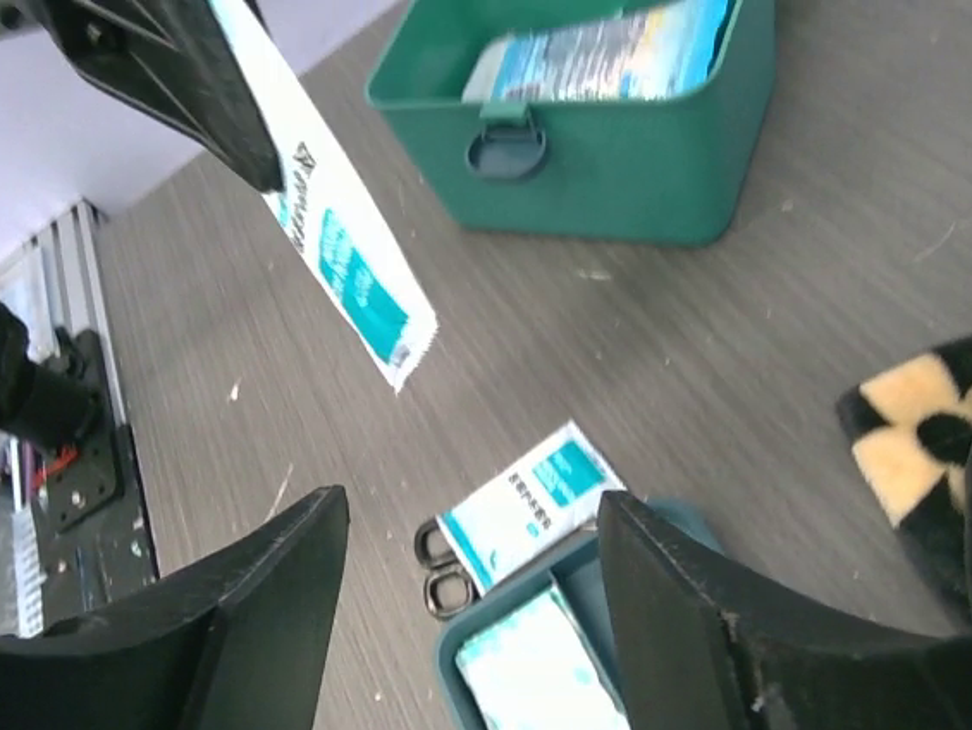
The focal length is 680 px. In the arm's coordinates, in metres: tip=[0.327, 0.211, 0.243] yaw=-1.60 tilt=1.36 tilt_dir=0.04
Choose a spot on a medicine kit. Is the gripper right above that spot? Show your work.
Medicine kit: pixel (590, 119)
Where the gripper would land: (629, 653)
Error right in the picture ≈ 0.024 m (measured parallel to the ground, though from here the point appears left of the landing spot)
Error up in the picture ≈ 0.245 m
Picture right, in the arm's axes = (cos(yaw), sin(yaw)) = (cos(-1.60), sin(-1.60)) = (-0.029, -1.000)
Picture up, in the arm's axes = (-sin(yaw), cos(yaw)) = (1.000, -0.029)
Move = error right × picture right + error up × picture up = 0.024 × (-0.029, -1.000) + 0.245 × (1.000, -0.029) = (0.244, -0.031) m
Target = tip + move = (0.327, 0.211) + (0.244, -0.031) = (0.571, 0.180) m
Distance to move = √(0.244² + (-0.031)²) = 0.246 m
Lined up (within 0.02 m)? 0.246 ≥ 0.02, so no
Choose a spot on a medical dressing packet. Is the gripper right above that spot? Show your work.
Medical dressing packet: pixel (327, 214)
Where the gripper would land: (629, 653)
Error right in the picture ≈ -0.024 m
Error up in the picture ≈ 0.062 m
Picture right, in the arm's axes = (cos(yaw), sin(yaw)) = (cos(-1.60), sin(-1.60)) = (-0.029, -1.000)
Picture up, in the arm's axes = (-sin(yaw), cos(yaw)) = (1.000, -0.029)
Move = error right × picture right + error up × picture up = -0.024 × (-0.029, -1.000) + 0.062 × (1.000, -0.029) = (0.063, 0.022) m
Target = tip + move = (0.327, 0.211) + (0.063, 0.022) = (0.390, 0.233) m
Distance to move = √(0.063² + 0.022²) = 0.067 m
Lined up (within 0.02 m)? 0.067 ≥ 0.02, so no
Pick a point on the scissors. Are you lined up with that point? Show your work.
Scissors: pixel (442, 567)
Where the gripper would land: (629, 653)
Error right in the picture ≈ -0.104 m
Error up in the picture ≈ 0.054 m
Picture right, in the arm's axes = (cos(yaw), sin(yaw)) = (cos(-1.60), sin(-1.60)) = (-0.029, -1.000)
Picture up, in the arm's axes = (-sin(yaw), cos(yaw)) = (1.000, -0.029)
Move = error right × picture right + error up × picture up = -0.104 × (-0.029, -1.000) + 0.054 × (1.000, -0.029) = (0.057, 0.102) m
Target = tip + move = (0.327, 0.211) + (0.057, 0.102) = (0.384, 0.313) m
Distance to move = √(0.057² + 0.102²) = 0.117 m
Lined up (within 0.02 m)? 0.117 ≥ 0.02, so no
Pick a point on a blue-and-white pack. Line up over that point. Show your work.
Blue-and-white pack: pixel (549, 491)
Where the gripper would land: (629, 653)
Error right in the picture ≈ -0.036 m
Error up in the picture ≈ 0.090 m
Picture right, in the arm's axes = (cos(yaw), sin(yaw)) = (cos(-1.60), sin(-1.60)) = (-0.029, -1.000)
Picture up, in the arm's axes = (-sin(yaw), cos(yaw)) = (1.000, -0.029)
Move = error right × picture right + error up × picture up = -0.036 × (-0.029, -1.000) + 0.090 × (1.000, -0.029) = (0.091, 0.033) m
Target = tip + move = (0.327, 0.211) + (0.091, 0.033) = (0.418, 0.244) m
Distance to move = √(0.091² + 0.033²) = 0.097 m
Lined up to begin with (within 0.02 m)? 0.097 ≥ 0.02, so no
